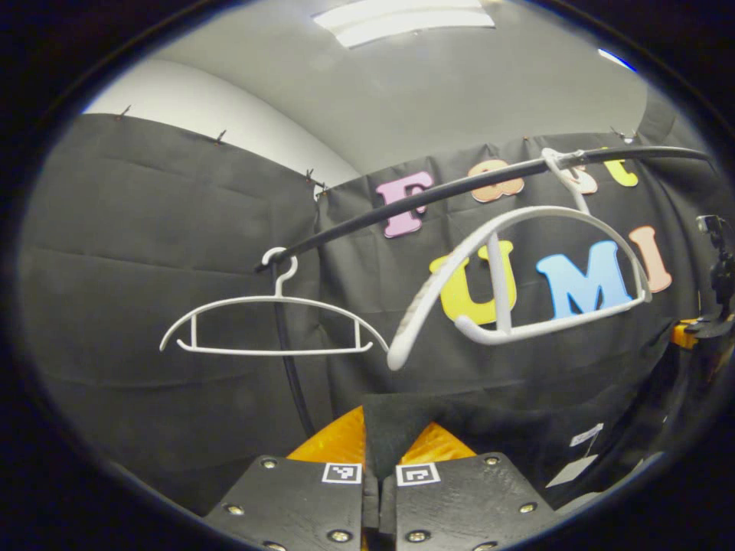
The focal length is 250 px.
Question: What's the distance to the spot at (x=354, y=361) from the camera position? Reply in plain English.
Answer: The spot at (x=354, y=361) lies at roughly 939 mm from the camera.

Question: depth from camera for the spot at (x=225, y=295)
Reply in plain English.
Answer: Along the camera's viewing axis, the spot at (x=225, y=295) is 741 mm out.

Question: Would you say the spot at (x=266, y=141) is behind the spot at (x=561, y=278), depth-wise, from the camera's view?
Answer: yes

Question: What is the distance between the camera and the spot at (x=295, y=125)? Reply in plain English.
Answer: The estimated depth of the spot at (x=295, y=125) from the camera is 1861 mm.

